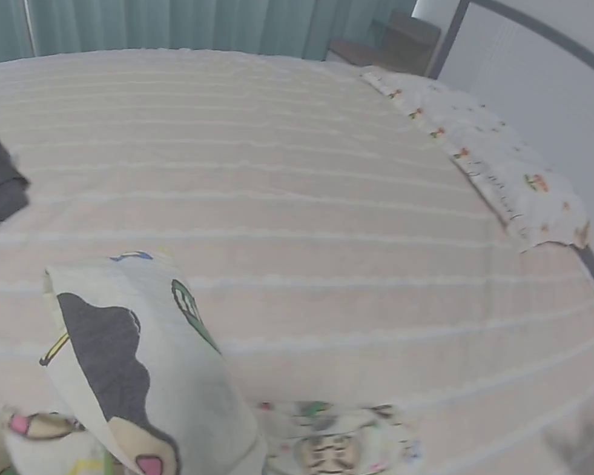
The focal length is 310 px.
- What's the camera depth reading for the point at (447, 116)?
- 85.4 centimeters
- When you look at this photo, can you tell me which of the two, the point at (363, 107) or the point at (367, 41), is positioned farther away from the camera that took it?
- the point at (367, 41)
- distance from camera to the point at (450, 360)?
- 37.1 centimeters
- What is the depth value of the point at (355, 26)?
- 150.0 centimeters
